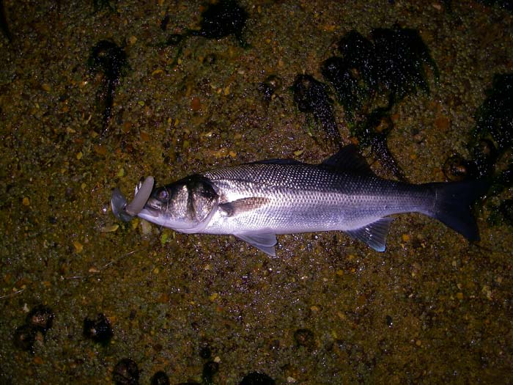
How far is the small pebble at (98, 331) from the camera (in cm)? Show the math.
Endpoints: (100, 313), (100, 344)
Physical span ≈ 4.2 cm
Apparent span = 344 − 313 = 31 px
Focal length ≈ 560 px
Distance = focal length × physical span / apparent span = 560 × 4.2 / 31 = 75.9 cm
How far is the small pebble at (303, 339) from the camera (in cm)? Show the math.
Endpoints: (293, 338), (314, 338)
Physical span ≈ 2.8 cm
Apparent span = 314 − 293 = 21 px
Distance = focal length × physical span / apparent span = 560 × 2.8 / 21 = 74.7 cm
